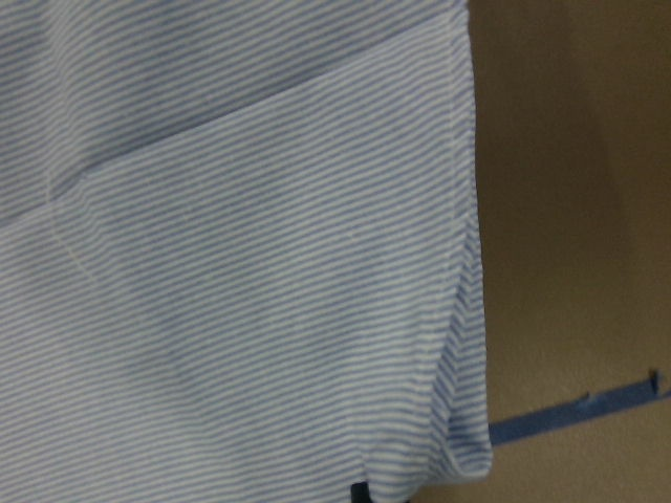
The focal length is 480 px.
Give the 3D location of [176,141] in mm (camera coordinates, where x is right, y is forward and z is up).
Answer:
(-60, 183, 41)

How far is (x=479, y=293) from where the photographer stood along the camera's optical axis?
0.175 m

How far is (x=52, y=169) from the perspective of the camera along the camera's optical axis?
0.604 ft

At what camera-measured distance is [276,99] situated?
17.8 centimetres

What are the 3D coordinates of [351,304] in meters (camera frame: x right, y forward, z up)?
(0.006, 0.183, -0.021)

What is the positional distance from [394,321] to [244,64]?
0.355 feet

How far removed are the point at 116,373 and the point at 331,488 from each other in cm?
9.5

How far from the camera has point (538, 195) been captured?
6.92 inches

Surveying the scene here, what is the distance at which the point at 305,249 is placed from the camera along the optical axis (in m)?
0.184

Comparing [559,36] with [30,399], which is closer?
[559,36]

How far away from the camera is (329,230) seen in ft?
0.597

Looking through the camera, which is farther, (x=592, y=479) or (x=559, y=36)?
(x=592, y=479)

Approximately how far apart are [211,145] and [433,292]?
99mm

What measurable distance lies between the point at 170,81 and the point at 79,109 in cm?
3.5

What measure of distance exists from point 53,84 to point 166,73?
1.58 inches

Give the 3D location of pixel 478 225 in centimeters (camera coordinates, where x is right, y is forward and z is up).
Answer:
(5.2, 17.7, 0.9)

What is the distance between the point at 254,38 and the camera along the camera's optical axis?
0.568ft

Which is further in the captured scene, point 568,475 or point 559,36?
point 568,475

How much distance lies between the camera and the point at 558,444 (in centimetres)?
18.9

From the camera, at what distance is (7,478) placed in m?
0.189

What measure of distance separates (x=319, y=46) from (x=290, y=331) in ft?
0.348
